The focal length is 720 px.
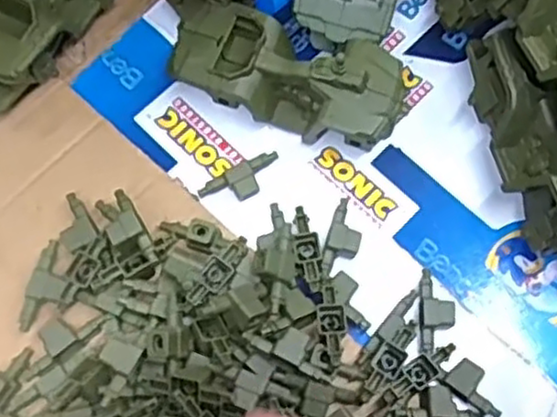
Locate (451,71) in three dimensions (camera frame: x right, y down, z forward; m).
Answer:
(0.144, -0.114, 0.599)

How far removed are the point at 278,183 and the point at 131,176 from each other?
0.116 metres

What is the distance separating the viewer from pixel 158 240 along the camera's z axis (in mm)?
539

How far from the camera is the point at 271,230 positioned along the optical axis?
0.553 meters

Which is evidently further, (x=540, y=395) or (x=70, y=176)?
(x=70, y=176)

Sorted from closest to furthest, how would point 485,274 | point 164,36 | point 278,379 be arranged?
point 278,379 < point 485,274 < point 164,36

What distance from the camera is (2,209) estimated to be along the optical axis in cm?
57.7

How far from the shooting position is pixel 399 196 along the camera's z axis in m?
0.573

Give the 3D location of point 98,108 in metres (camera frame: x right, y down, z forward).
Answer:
(-0.145, -0.081, 0.604)

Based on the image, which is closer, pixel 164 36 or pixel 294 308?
pixel 294 308

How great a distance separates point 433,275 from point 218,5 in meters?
0.267

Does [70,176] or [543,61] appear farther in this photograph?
[70,176]

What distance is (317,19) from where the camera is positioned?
56.6cm

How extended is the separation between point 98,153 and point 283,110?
0.496 ft

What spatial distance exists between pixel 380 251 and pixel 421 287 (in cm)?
4.4

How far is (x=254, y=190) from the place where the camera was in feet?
1.871

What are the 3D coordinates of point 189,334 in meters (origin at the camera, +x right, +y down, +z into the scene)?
(-0.064, 0.090, 0.519)

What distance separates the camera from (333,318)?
512 millimetres

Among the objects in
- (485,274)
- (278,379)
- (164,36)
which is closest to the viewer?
(278,379)

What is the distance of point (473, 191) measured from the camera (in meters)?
0.587

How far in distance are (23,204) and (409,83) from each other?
1.064 feet

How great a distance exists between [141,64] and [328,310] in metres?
0.264

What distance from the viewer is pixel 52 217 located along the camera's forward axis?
57.2cm
